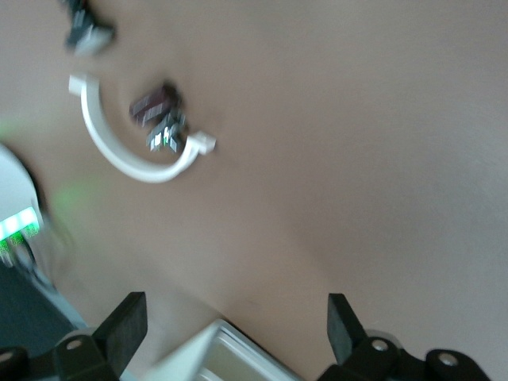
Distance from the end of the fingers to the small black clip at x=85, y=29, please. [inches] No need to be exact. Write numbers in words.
thirteen inches
